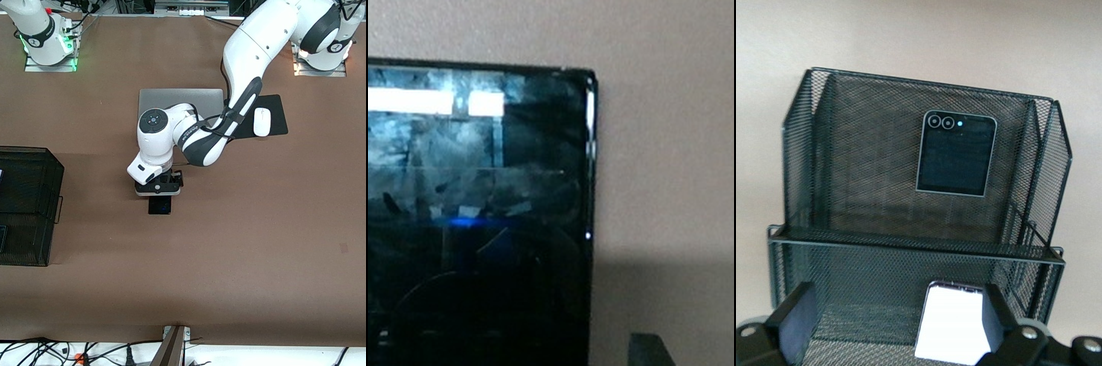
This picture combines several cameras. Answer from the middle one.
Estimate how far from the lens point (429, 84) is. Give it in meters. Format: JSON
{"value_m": 0.148}
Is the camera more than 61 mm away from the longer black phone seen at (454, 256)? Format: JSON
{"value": true}
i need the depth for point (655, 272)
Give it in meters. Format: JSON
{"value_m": 0.167}
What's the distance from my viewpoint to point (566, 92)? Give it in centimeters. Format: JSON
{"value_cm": 15.2}
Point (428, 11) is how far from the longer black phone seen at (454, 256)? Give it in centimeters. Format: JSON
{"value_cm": 6.7}
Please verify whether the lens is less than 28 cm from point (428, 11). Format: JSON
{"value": true}
